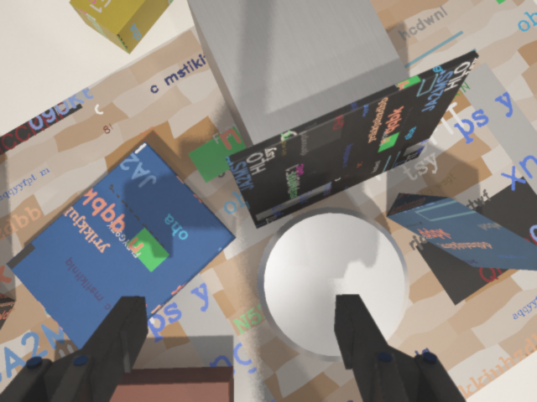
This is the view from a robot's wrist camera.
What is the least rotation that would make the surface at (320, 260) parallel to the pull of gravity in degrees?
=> 90
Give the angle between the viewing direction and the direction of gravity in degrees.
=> 8
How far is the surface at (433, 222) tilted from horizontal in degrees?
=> 90
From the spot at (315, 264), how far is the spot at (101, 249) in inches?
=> 4.9
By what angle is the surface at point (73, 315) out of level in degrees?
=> 0
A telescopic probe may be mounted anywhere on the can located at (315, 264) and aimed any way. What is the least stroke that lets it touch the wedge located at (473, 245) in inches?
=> 0.5
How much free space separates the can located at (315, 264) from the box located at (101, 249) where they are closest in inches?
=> 0.8
